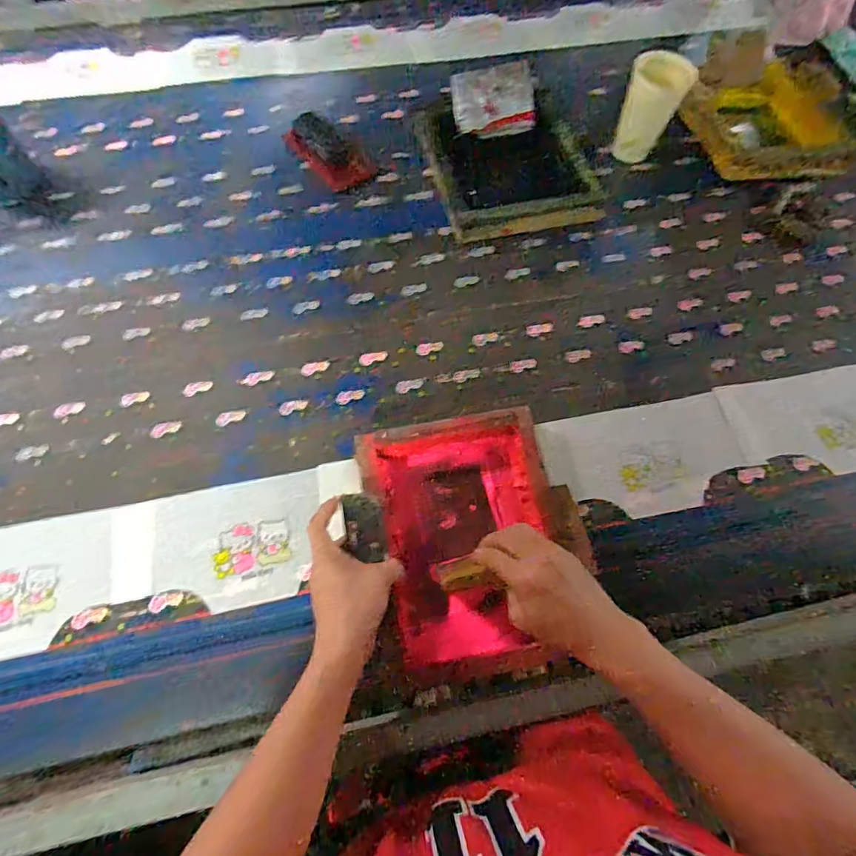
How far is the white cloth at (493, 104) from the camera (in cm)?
78.6
